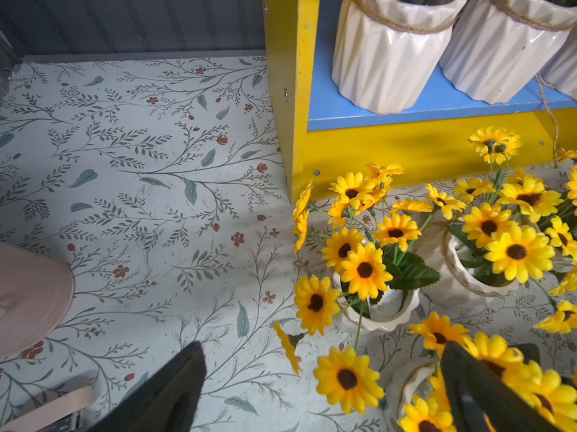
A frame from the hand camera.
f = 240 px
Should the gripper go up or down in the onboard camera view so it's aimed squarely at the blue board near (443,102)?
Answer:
up
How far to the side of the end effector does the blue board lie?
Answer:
right 12.2cm
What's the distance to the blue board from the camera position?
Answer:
approximately 24.3cm
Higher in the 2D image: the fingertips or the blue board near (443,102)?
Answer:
the blue board near (443,102)
